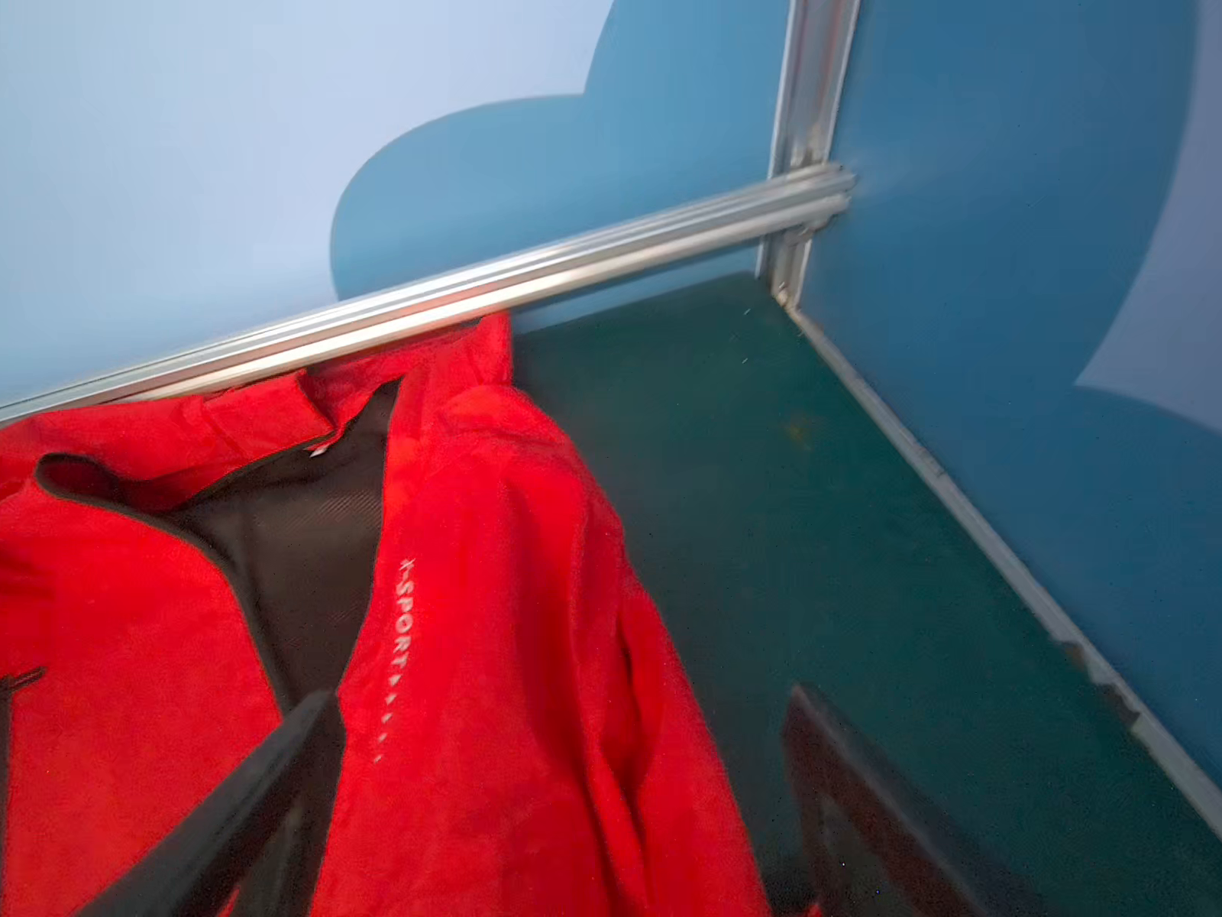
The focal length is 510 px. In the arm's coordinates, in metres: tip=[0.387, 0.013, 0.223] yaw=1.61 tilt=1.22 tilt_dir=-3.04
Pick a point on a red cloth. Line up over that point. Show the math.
Red cloth: at (625, 829)
Where the gripper would land: (615, 838)
Error right in the picture ≈ 0.005 m
Error up in the picture ≈ 0.003 m
Picture right, in the arm's axes = (cos(yaw), sin(yaw)) = (cos(1.61), sin(1.61)) = (-0.039, 0.999)
Picture up, in the arm's axes = (-sin(yaw), cos(yaw)) = (-0.999, -0.039)
Move = error right * picture right + error up * picture up = 0.005 * (-0.039, 0.999) + 0.003 * (-0.999, -0.039) = (-0.003, 0.005) m
Goal = tip + move = (0.387, 0.013) + (-0.003, 0.005) = (0.384, 0.018) m
Length of the move = sqrt((-0.003)^2 + 0.005^2) = 0.006 m
Lined up to begin with (within 0.02 m)? 0.006 < 0.02, so yes
